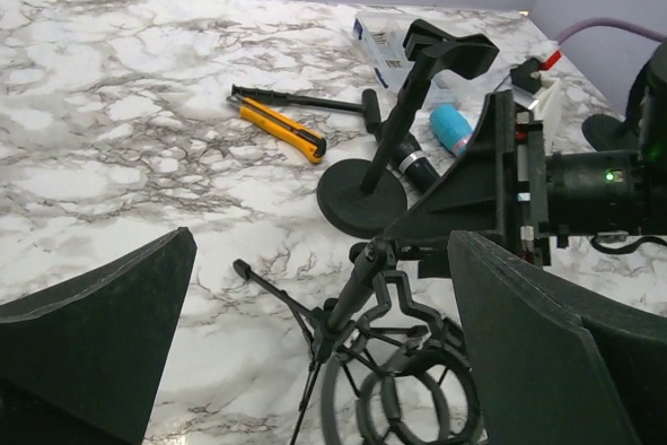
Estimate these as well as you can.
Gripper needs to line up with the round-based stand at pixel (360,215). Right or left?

Right.

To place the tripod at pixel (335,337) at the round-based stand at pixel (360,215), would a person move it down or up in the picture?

Up.

